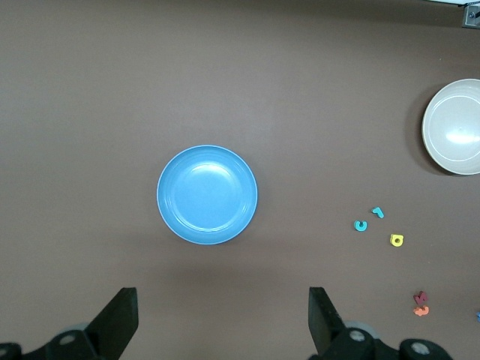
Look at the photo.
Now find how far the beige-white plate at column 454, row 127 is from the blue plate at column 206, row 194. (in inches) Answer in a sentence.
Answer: The blue plate at column 206, row 194 and the beige-white plate at column 454, row 127 sit about 21.5 inches from each other.
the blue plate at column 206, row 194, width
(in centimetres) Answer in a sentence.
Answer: The blue plate at column 206, row 194 is approximately 19.8 centimetres in width.
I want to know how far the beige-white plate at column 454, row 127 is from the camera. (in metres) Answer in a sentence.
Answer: From where the picture was taken, the beige-white plate at column 454, row 127 is about 0.618 metres away.
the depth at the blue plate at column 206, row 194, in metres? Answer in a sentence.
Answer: The blue plate at column 206, row 194 is at a depth of 0.592 metres.
